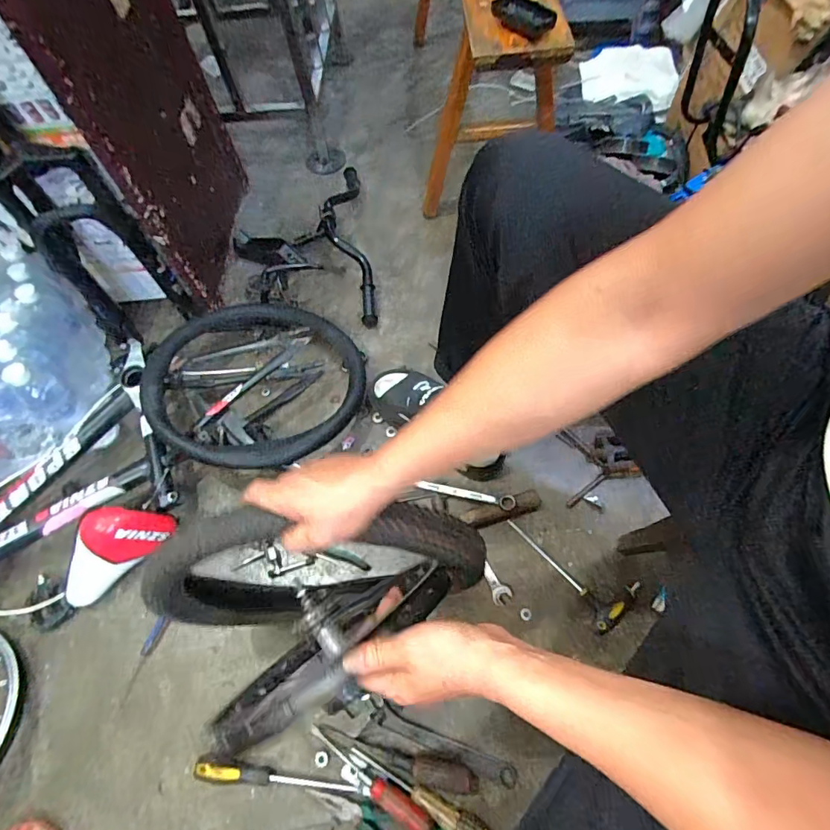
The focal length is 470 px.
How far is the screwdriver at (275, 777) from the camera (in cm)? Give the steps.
Edges: (193, 775), (355, 786)
True size across the view ≈ 21.8 cm
Apparent size = √((355 − 193)² + (786 − 775)²) = 162 px
Distance = focal length × true size ÷ apparent size = 470 × 21.8 ÷ 162 = 63.2 cm
